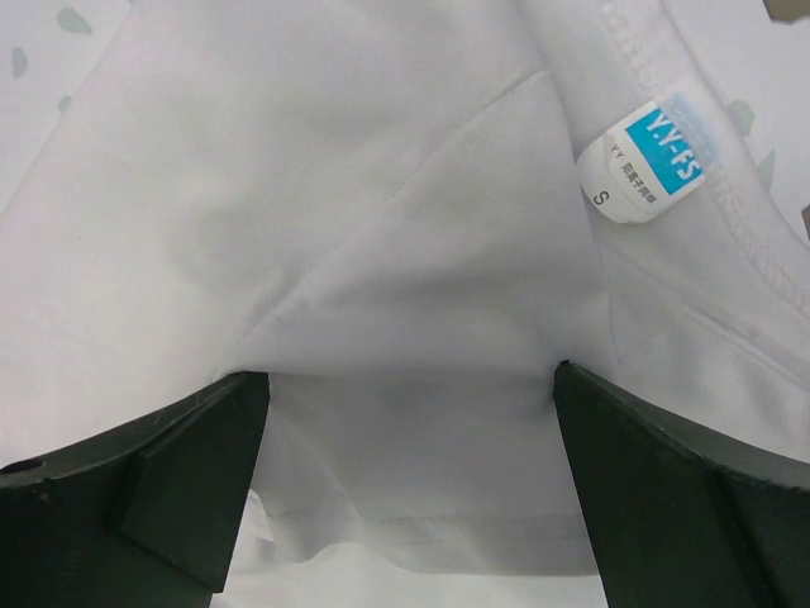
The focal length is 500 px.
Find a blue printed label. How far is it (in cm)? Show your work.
Position in the image: (653, 133)
Edge pixels: (643, 117), (687, 184)
Apparent span = √((687 − 643)² + (184 − 117)²) = 80 px
True span ≈ 2.1 cm
Distance = focal length × true span ÷ apparent span = 500 × 2.1 ÷ 80 = 13.1 cm
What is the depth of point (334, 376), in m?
0.142
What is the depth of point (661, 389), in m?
0.150
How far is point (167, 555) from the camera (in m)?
0.088
